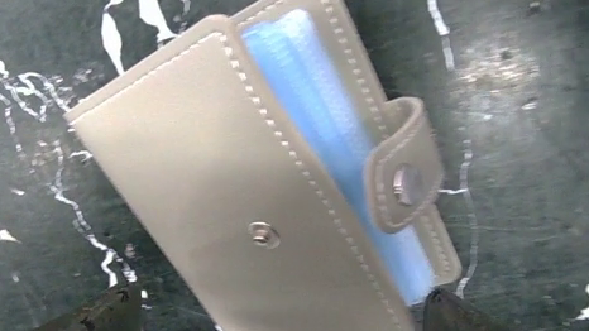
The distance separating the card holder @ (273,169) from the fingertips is 0.04 m.
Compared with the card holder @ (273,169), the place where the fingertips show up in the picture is lower.
